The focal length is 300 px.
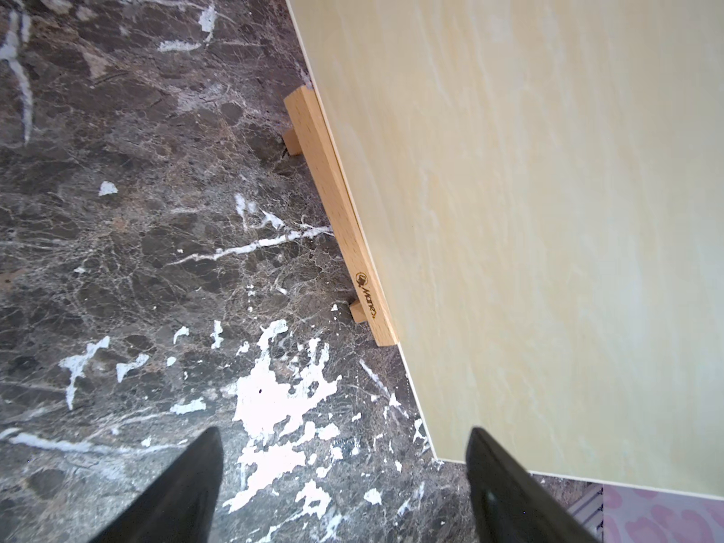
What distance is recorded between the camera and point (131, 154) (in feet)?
0.64

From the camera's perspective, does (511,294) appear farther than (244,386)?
No

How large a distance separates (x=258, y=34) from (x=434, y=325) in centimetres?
26.5

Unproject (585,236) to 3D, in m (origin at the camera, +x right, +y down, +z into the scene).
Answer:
(0.116, -0.017, 0.166)

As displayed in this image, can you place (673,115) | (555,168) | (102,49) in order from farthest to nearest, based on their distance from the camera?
(102,49)
(555,168)
(673,115)

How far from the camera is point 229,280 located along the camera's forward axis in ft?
0.76

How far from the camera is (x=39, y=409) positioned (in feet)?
0.55

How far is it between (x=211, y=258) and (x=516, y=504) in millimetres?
222

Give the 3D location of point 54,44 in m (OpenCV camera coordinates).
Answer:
(-0.189, -0.131, 0.174)

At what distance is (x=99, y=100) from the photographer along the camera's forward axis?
0.19 metres

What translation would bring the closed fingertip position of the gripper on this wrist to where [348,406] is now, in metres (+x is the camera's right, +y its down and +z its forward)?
(-0.008, 0.072, 0.198)

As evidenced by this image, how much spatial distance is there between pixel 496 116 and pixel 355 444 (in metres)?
0.28

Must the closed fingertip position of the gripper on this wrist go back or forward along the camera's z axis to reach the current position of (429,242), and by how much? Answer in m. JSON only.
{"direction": "forward", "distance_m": 0.121}

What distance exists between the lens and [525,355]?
0.21 meters

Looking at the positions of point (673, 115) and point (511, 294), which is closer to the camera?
point (673, 115)

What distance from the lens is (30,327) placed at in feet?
0.55

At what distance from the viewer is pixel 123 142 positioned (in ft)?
0.63

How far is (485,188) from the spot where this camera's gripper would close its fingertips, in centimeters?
15.2

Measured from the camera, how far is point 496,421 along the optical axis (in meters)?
0.24

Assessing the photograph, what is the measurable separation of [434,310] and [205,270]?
177 mm

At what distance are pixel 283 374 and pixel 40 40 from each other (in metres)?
0.26

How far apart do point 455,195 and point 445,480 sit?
33.4 centimetres

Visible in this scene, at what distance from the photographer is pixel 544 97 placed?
0.16 m

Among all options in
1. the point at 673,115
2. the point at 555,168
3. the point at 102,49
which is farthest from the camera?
the point at 102,49

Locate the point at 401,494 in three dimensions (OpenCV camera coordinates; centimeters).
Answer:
(4.1, 22.5, 33.1)

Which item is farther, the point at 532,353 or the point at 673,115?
the point at 532,353

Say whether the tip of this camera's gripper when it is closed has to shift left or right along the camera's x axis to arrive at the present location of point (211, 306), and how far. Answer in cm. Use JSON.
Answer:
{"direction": "left", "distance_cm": 10.9}
